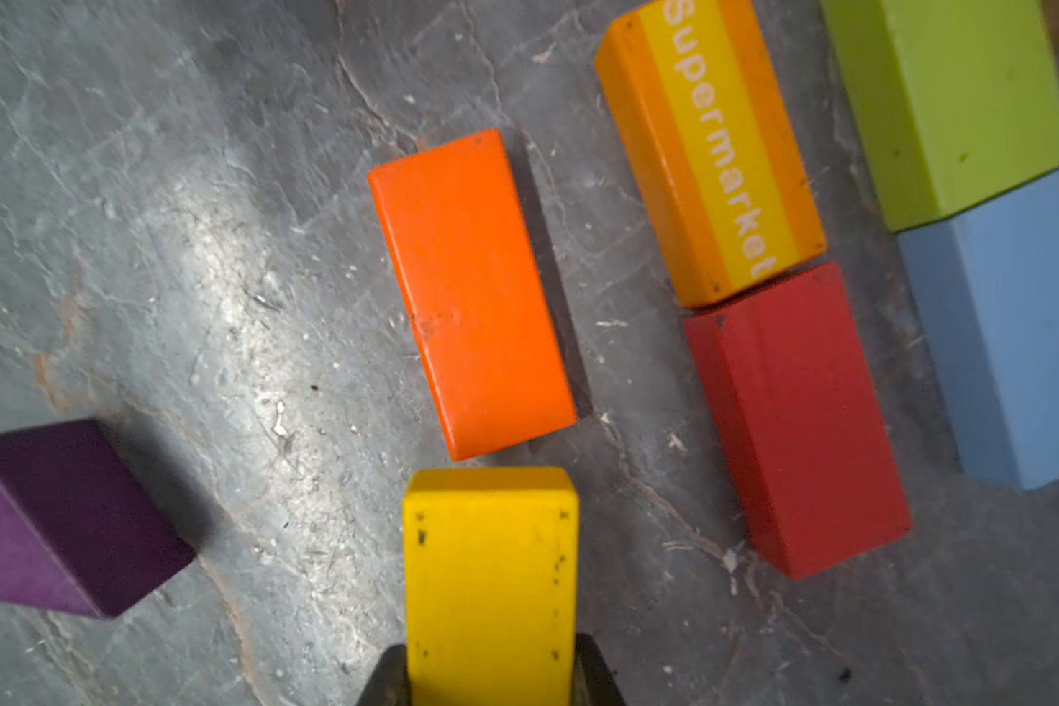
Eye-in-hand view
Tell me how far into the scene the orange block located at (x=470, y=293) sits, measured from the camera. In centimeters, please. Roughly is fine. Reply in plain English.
The distance from the camera to the orange block located at (x=470, y=293) is 10 cm.
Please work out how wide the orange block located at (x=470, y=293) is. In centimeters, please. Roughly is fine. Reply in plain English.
The orange block located at (x=470, y=293) measures 3 cm across.
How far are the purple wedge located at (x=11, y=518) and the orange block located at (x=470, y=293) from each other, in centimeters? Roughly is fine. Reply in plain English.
Measured point to point, the purple wedge located at (x=11, y=518) and the orange block located at (x=470, y=293) are 10 cm apart.
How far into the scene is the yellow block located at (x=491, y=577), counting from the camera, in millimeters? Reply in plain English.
Seen from the camera, the yellow block located at (x=491, y=577) lies at a depth of 81 mm.
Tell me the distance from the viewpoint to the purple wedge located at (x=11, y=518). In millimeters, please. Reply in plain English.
From the lens, the purple wedge located at (x=11, y=518) is about 93 mm away.
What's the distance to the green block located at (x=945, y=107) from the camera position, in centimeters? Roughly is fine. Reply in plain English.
In camera coordinates, the green block located at (x=945, y=107) has a depth of 10 cm.
